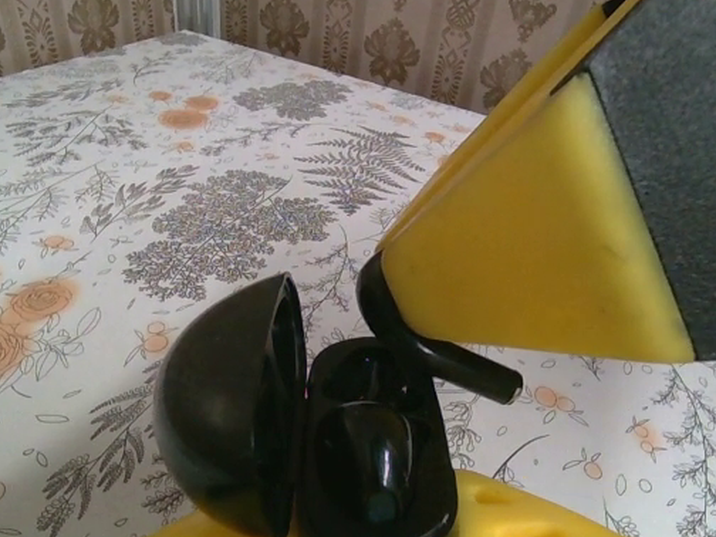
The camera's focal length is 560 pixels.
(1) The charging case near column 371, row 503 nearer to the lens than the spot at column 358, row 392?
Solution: Yes
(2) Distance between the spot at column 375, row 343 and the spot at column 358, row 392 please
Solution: 1.0 cm
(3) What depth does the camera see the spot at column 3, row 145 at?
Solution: 40.2 cm
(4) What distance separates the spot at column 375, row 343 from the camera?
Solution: 9.5 cm
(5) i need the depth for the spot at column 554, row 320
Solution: 6.8 cm
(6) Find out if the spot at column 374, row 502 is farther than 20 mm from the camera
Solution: Yes
